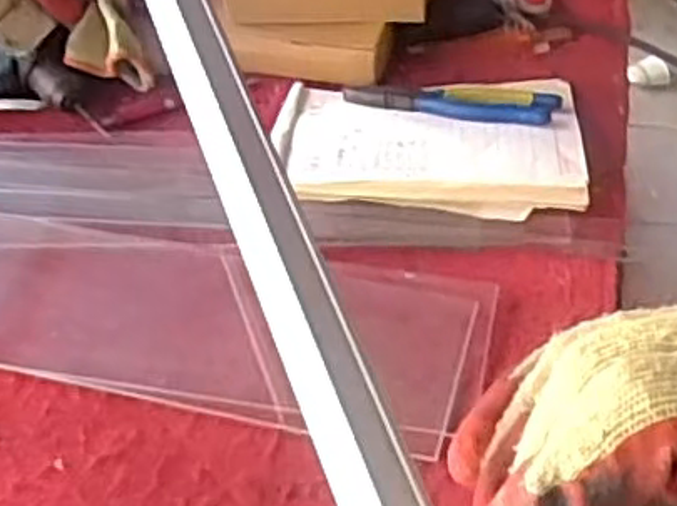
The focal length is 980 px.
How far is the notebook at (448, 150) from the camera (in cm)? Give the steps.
Endpoints: (277, 154), (585, 148)
True size: about 26.5 cm
Size in pixels = sqrt((585 - 277)^2 + (154 - 148)^2) = 308 px
Depth = focal length * true size / size in pixels = 980 * 26.5 / 308 = 84.3 cm
